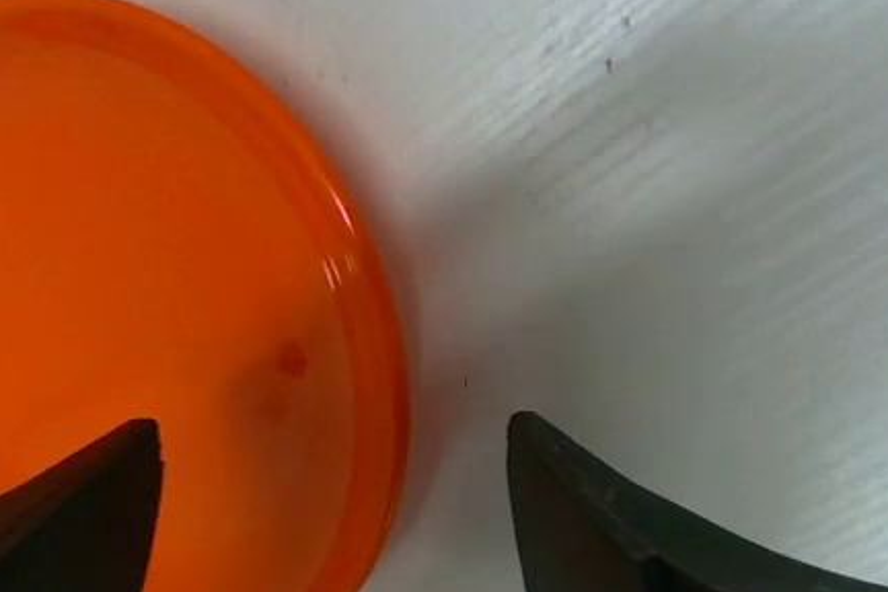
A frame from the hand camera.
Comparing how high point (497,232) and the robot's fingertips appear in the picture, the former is higher.
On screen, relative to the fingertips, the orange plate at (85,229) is higher.
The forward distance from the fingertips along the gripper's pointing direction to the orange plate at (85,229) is 5.0 centimetres.
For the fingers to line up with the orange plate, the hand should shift 5.5 centimetres left.
